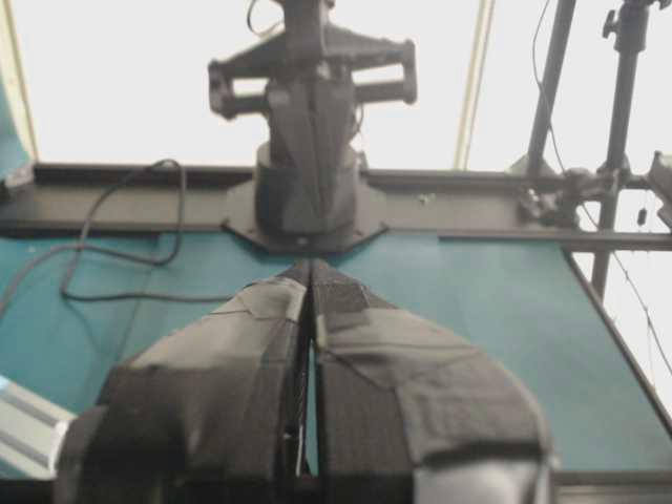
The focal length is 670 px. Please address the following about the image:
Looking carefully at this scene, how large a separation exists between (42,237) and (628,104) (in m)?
0.77

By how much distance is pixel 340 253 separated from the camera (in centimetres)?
79.0

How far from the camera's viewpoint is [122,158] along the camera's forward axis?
4.946 ft

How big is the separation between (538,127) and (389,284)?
14.61 inches

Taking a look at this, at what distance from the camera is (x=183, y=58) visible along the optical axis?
1.40 metres

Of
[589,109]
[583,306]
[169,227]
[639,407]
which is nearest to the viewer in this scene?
[639,407]

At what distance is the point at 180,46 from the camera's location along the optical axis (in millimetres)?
1385

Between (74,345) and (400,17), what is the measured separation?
99.9 centimetres

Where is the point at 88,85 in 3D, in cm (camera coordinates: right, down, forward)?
(-50.5, -34.7, 143.5)

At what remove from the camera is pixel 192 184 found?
3.155ft

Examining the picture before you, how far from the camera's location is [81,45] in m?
1.39

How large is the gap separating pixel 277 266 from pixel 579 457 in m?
0.37

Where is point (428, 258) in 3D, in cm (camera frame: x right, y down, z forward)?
(12.5, 1.4, 79.4)

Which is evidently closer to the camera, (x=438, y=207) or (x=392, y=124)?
(x=438, y=207)

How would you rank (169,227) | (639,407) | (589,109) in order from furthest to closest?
1. (589,109)
2. (169,227)
3. (639,407)

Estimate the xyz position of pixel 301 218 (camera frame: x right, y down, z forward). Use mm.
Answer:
(-26, -33, 795)

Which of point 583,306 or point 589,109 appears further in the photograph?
point 589,109

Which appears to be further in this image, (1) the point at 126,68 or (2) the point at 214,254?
(1) the point at 126,68

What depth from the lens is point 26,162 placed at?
97.8 cm

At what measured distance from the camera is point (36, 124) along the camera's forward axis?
148.0cm

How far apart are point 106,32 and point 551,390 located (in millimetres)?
1155

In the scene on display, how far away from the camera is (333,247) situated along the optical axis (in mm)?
782

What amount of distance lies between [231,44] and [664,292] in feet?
3.19
